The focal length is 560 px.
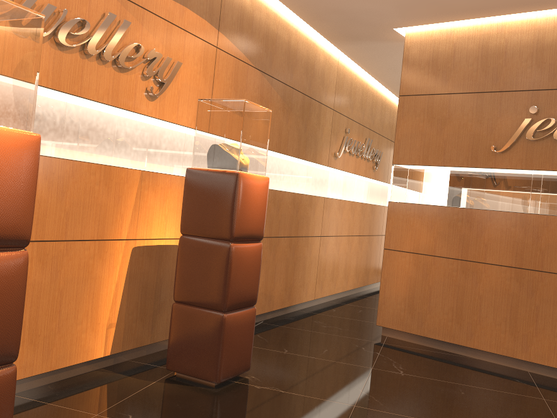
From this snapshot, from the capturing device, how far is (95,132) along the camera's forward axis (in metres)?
3.70

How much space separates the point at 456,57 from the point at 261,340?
11.3 feet

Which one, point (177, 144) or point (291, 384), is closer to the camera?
point (291, 384)

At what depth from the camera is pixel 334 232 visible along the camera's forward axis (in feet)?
25.4

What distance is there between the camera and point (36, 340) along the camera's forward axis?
3433 mm

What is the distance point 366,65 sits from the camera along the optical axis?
765 centimetres

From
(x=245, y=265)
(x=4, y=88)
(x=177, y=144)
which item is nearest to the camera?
(x=4, y=88)

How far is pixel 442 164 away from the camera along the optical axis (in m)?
5.72

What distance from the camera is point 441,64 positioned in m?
5.78

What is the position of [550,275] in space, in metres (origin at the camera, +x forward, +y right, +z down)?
(5.06, 2.45, 0.60)

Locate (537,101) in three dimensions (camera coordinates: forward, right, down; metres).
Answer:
(5.20, 2.41, -1.00)

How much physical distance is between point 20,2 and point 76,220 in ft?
4.40

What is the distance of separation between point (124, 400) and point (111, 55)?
2239 mm

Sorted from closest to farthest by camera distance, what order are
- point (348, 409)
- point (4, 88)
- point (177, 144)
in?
point (4, 88) → point (348, 409) → point (177, 144)

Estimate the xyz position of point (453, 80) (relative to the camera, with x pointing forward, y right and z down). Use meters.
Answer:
(5.70, 1.78, -1.31)

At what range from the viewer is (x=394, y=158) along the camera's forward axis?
6.05 m

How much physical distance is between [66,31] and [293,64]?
3.21 meters

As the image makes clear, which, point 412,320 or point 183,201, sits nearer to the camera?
point 183,201

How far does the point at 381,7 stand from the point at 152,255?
10.7 feet

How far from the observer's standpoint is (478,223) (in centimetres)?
547

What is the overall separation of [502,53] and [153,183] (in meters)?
3.58

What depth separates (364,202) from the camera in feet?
29.0

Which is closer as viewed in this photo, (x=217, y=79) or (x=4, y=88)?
(x=4, y=88)
